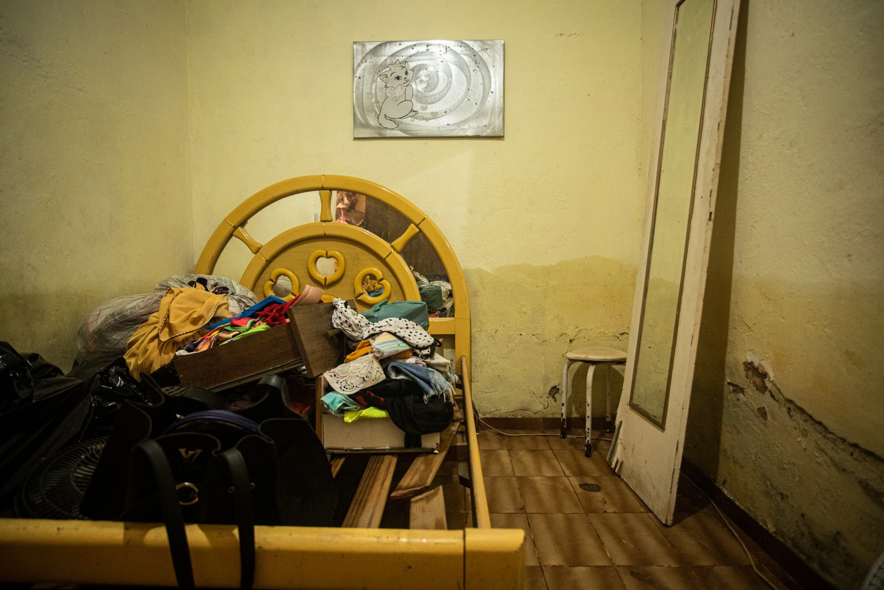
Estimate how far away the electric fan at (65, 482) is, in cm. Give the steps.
Endpoints: (15, 515), (106, 437)
True size ~ 25.5 cm
Size in pixels = sqrt((106 - 15)**2 + (515 - 437)**2) = 120 px
Focal length ~ 450 px
Depth = focal length * true size / size in pixels = 450 * 25.5 / 120 = 95.6 cm
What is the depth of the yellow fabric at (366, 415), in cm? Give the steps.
Endpoints: (343, 418), (387, 412)
True size ~ 15.0 cm
Size in pixels = sqrt((387 - 343)**2 + (418 - 412)**2) = 44 px
Depth = focal length * true size / size in pixels = 450 * 15.0 / 44 = 153.4 cm
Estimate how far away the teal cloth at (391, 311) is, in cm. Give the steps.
Endpoints: (362, 312), (428, 322)
True size ~ 32.6 cm
Size in pixels = sqrt((428 - 362)**2 + (322 - 312)**2) = 67 px
Depth = focal length * true size / size in pixels = 450 * 32.6 / 67 = 219.0 cm
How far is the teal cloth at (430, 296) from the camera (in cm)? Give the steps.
Endpoints: (429, 283), (429, 312)
True size ~ 16.7 cm
Size in pixels = 312 - 283 = 29 px
Depth = focal length * true size / size in pixels = 450 * 16.7 / 29 = 259.1 cm
